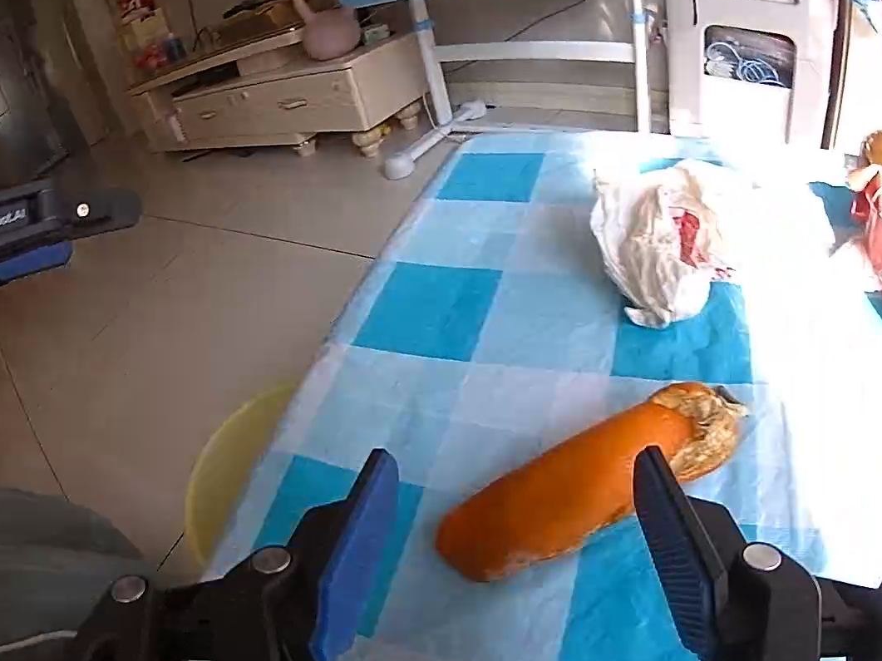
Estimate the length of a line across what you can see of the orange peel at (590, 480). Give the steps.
Real size ≈ 2.9 cm
Edges: (567, 439), (615, 522)
Size in pixels = √((615 - 567)² + (522 - 439)²) = 96 px
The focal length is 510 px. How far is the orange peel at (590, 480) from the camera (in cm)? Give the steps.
Depth = focal length × real size / size in pixels = 510 × 2.9 / 96 = 15.4 cm
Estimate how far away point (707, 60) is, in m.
0.949
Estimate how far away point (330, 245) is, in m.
1.102
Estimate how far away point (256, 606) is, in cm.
6.3
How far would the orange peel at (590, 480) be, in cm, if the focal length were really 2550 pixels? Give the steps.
Depth = focal length × real size / size in pixels = 2550 × 2.9 / 96 = 77.0 cm
